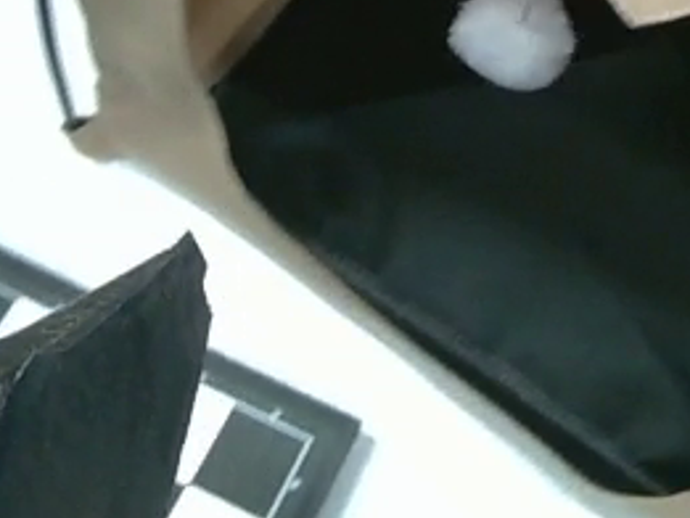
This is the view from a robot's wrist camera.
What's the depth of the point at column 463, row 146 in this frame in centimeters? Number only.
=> 47.9
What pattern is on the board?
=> It has black and white checkered squares.
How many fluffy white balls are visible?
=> Just one.
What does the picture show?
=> A fluffy white ball lies in a dark, tan-edged container on a white surface, with a black-and-white checkered board partly visible at the lower left and a dark pointed object in front of it.
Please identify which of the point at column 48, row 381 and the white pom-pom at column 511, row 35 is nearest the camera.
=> point at column 48, row 381
